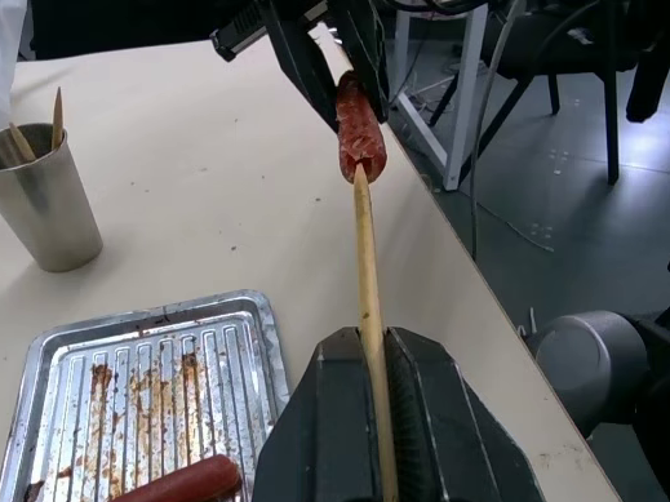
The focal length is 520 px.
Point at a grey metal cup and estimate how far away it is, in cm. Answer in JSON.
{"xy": [40, 199], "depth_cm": 32.4}
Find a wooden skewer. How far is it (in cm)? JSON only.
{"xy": [57, 125], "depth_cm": 32.3}
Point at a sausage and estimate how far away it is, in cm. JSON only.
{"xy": [212, 478], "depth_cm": 22.2}
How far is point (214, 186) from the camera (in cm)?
42.5
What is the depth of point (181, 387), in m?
0.28
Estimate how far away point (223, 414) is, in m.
0.26
